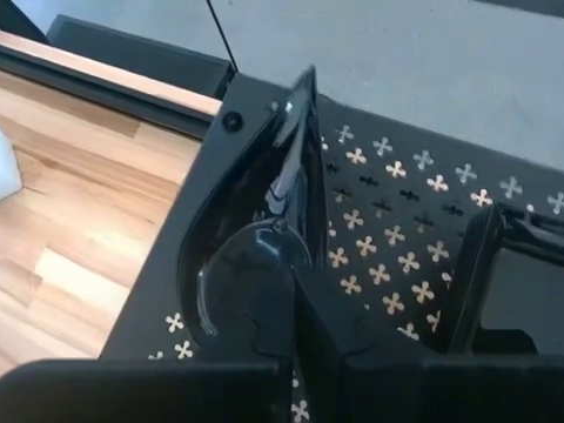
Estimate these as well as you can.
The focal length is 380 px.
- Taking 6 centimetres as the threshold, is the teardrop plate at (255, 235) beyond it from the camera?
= Yep.
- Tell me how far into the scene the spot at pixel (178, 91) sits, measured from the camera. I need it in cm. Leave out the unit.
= 32.6
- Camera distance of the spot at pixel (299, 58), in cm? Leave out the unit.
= 129.5
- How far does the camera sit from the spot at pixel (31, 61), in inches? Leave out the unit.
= 13.5
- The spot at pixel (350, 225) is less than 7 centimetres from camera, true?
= Nope.
